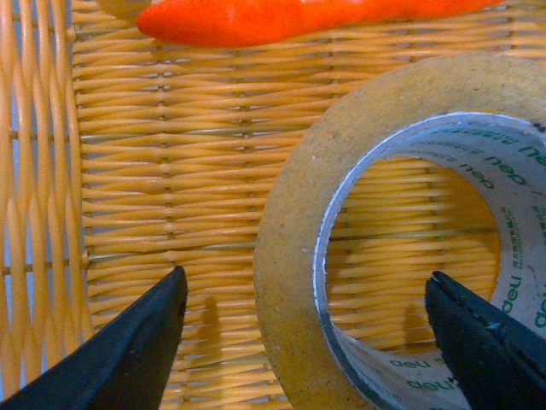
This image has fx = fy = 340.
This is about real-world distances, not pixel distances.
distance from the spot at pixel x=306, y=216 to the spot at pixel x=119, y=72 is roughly 10 cm
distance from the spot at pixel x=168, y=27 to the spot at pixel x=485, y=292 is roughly 15 cm
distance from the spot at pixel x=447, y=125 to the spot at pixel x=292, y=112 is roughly 6 cm
